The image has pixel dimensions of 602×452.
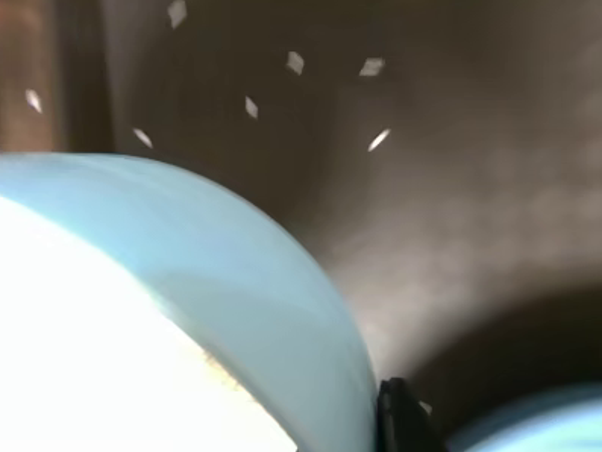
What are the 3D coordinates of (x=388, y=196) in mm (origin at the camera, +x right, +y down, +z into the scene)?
(33, -11, 181)

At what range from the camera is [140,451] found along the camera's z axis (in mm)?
127

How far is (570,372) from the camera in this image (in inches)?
7.07

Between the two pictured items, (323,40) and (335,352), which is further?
(323,40)

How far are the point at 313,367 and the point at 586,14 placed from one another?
163mm

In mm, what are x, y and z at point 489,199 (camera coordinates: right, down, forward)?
(70, -10, 176)

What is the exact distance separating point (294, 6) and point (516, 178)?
10.1 centimetres

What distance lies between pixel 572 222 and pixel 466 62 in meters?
0.071

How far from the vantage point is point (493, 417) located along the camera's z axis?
18.6cm

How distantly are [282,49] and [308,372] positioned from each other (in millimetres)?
135

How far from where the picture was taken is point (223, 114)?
0.610 feet

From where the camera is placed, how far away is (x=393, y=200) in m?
0.181

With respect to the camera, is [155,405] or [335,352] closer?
[335,352]

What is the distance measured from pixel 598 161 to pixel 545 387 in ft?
0.295

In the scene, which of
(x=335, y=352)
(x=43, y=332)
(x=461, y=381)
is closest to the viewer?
(x=335, y=352)

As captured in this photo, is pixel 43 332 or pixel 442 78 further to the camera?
pixel 442 78

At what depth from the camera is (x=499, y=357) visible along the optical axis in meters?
0.183

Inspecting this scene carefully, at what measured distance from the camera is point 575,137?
0.168m

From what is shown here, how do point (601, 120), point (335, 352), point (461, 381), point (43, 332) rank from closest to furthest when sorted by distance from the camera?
point (335, 352)
point (43, 332)
point (601, 120)
point (461, 381)

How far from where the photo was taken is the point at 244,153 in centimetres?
18.7

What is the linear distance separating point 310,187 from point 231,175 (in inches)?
1.16

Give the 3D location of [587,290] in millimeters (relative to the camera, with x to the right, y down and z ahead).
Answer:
(109, 25, 175)

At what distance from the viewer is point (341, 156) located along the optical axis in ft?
0.596
